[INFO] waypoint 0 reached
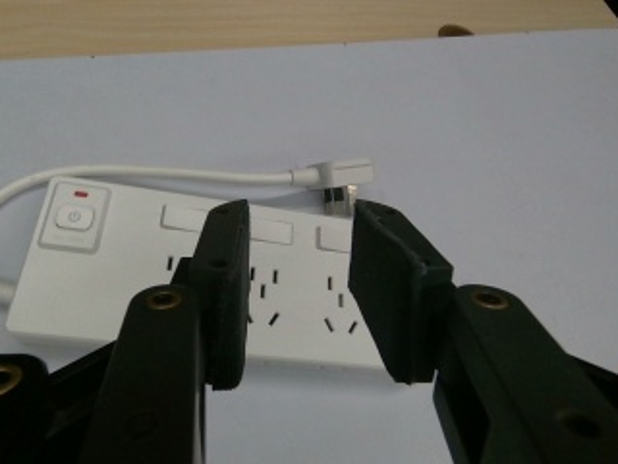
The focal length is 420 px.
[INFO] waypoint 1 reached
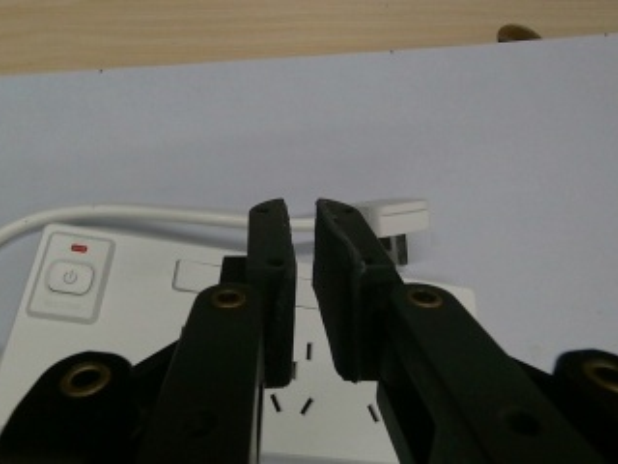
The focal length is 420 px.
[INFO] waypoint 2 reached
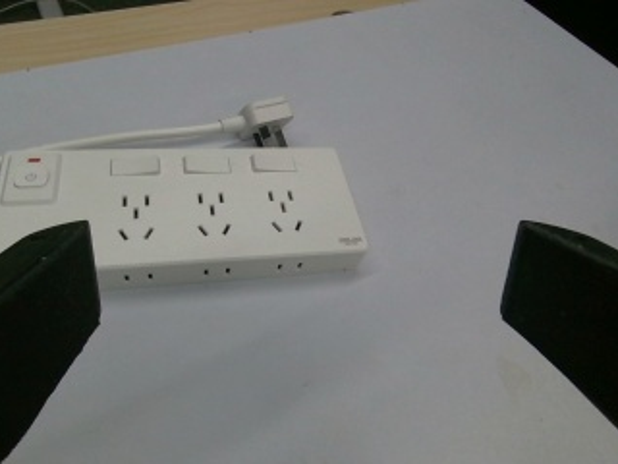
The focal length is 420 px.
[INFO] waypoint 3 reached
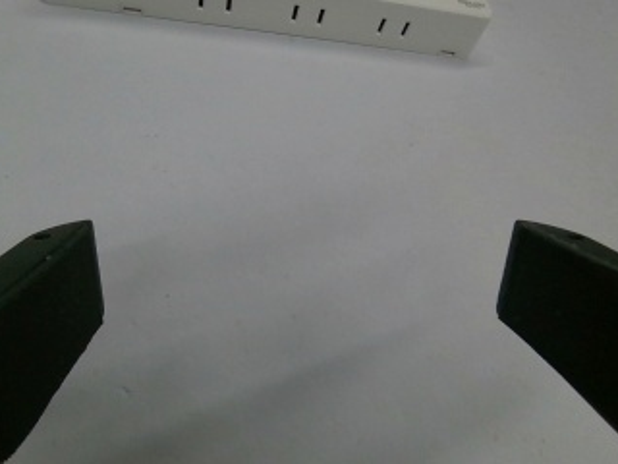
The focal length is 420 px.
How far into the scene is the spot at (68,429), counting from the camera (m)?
0.099 metres
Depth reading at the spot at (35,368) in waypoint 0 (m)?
0.058 metres
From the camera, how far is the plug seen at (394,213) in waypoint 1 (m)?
0.216 metres
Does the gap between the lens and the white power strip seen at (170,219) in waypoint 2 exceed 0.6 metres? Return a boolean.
False
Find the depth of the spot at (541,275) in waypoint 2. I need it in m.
0.088 metres
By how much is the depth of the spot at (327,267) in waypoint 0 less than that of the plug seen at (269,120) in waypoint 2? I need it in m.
0.053 metres
